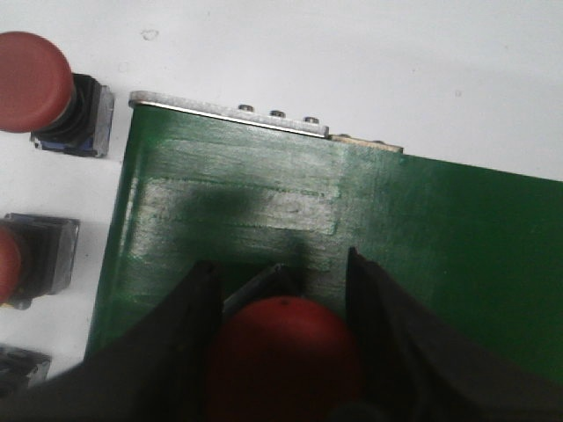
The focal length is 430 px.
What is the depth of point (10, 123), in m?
0.160
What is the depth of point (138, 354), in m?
0.074
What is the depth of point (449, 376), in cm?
6.7
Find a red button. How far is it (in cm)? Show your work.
Position in the image: (36, 75)
Endpoints: (36, 35), (36, 129)
Size in pixels = 129 - 35 = 94 px
Actual size ≈ 3.5 cm
Depth = focal length * actual size / size in pixels = 430 * 3.5 / 94 = 16.0 cm
